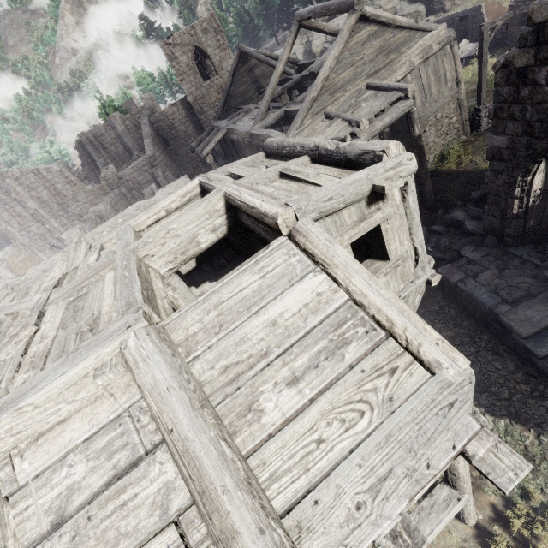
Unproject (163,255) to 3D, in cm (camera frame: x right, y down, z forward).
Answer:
(-221, -37, 551)

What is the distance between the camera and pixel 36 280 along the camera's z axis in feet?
20.7

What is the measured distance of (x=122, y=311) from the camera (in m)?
3.62

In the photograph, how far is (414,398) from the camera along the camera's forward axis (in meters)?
2.73

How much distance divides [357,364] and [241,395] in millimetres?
1289

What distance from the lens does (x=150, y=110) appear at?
1228 inches

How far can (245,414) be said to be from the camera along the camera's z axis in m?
2.88

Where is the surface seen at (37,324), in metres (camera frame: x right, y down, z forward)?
(-3.89, 0.84, 4.50)

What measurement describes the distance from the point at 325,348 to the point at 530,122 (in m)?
8.74

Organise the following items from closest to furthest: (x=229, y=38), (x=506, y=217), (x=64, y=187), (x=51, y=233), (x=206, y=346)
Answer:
1. (x=206, y=346)
2. (x=506, y=217)
3. (x=64, y=187)
4. (x=51, y=233)
5. (x=229, y=38)

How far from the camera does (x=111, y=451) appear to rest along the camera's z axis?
9.46 ft

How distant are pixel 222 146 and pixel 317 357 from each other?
24.5 m

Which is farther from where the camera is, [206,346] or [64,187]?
[64,187]

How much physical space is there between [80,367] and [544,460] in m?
10.3

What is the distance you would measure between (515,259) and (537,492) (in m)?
6.67

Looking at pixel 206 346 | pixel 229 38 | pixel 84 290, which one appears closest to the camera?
pixel 206 346

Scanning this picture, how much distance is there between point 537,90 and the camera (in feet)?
21.8

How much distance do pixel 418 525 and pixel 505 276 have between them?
25.6ft

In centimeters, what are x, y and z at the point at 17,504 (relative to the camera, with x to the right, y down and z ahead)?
(-261, 235, 279)

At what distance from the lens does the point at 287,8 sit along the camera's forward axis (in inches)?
2110

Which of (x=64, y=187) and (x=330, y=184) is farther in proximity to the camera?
(x=64, y=187)

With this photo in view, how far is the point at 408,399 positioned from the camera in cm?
273

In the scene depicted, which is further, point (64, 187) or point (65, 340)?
point (64, 187)
